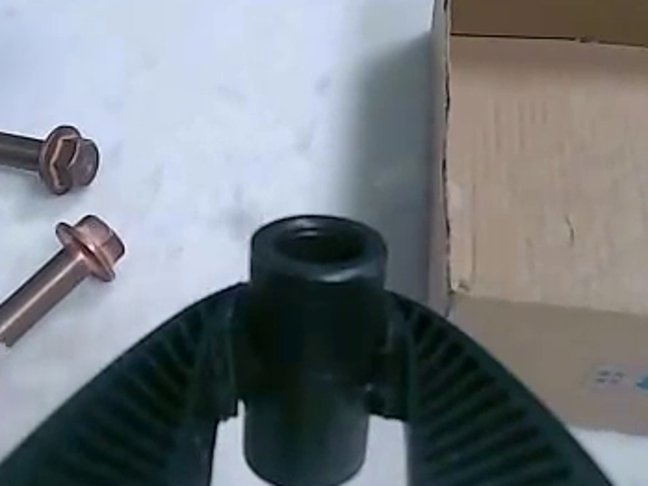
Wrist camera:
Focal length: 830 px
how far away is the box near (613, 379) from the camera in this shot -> 176 mm
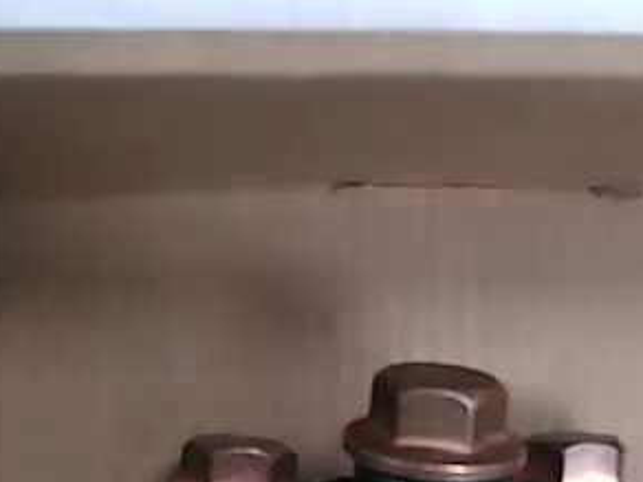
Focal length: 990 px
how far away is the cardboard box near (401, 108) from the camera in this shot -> 109 mm
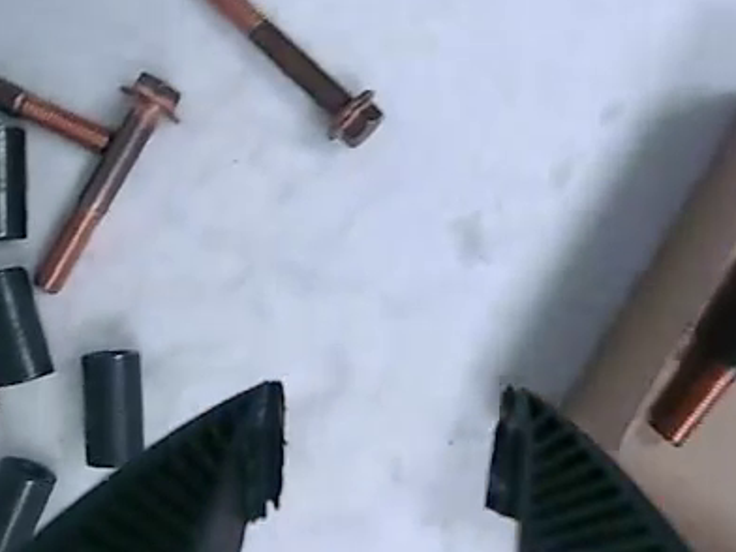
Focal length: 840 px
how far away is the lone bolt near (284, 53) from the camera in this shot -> 248 mm
